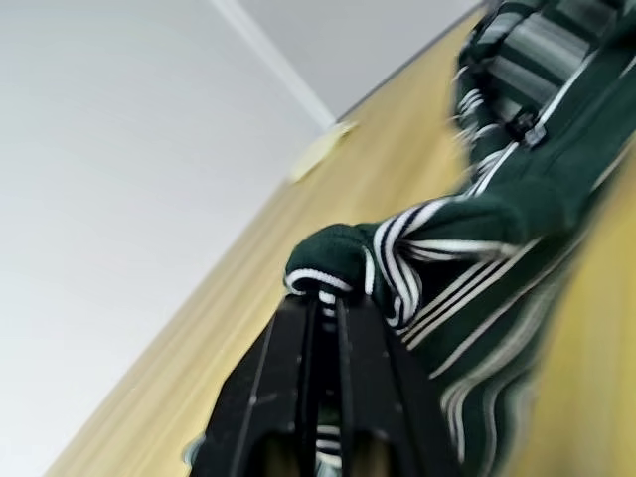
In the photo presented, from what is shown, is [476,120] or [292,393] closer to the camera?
[292,393]

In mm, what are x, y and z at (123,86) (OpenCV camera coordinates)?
(-448, -385, 675)

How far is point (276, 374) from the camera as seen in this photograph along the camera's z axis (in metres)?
0.061

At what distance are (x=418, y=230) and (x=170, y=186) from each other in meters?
0.760

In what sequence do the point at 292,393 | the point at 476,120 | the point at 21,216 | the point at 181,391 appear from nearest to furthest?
1. the point at 292,393
2. the point at 476,120
3. the point at 181,391
4. the point at 21,216

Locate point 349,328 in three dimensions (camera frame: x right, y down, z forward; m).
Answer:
(0.006, 0.016, 0.070)

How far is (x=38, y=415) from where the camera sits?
0.541 meters

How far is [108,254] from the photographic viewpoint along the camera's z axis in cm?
63.3

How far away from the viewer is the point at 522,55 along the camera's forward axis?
0.641ft

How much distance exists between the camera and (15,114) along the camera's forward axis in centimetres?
55.4

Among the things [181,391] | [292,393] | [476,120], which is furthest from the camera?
[181,391]

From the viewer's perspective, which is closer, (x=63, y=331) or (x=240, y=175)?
(x=63, y=331)

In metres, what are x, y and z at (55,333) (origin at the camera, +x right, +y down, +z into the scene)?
(-0.508, 0.143, 0.569)

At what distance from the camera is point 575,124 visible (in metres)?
0.161

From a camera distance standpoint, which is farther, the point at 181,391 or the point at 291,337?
the point at 181,391

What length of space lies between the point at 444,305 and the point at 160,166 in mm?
776

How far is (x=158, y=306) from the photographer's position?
0.683 m

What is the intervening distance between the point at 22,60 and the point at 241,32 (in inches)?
21.16

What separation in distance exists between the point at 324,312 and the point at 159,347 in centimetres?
65.9

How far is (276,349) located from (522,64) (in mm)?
241

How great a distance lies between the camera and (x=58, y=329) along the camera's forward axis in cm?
57.2

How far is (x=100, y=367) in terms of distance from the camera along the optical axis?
60.9 cm

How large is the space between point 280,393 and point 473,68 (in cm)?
23.3
